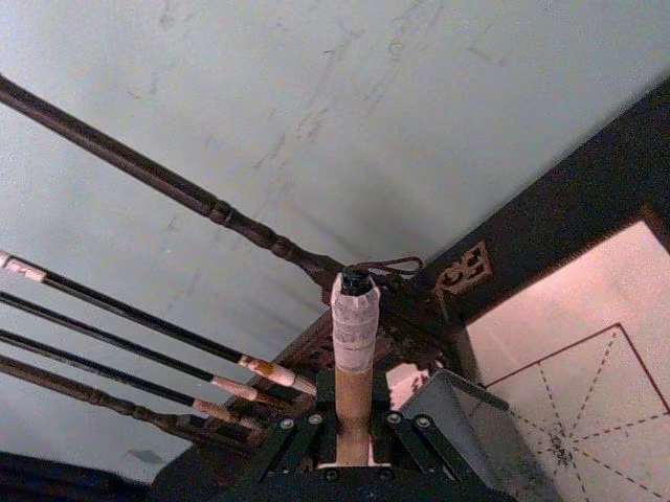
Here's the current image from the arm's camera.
Q: Is point (310,443) farther from the camera than point (273,413), or is it the other way around?
A: point (273,413)
Q: distance from point (653,188) to point (310,443)?
A: 24.8 cm
Q: Find the depth of point (653,188).
A: 24.4 cm
Q: I'd like the distance from the camera to point (337,419).
A: 15.3 cm
Q: In this picture, how far from the camera is point (626,76)?
A: 27.8 cm
Q: Could you work out the distance between point (626,76) and point (337,419)?
A: 29.7 cm
